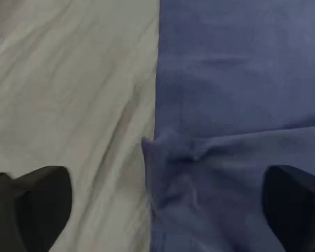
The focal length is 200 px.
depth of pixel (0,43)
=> 0.203 m
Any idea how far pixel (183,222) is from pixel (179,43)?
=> 0.142 m
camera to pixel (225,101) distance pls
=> 0.142 m
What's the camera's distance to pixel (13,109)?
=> 0.165 m
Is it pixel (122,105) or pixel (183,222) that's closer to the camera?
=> Pixel (183,222)
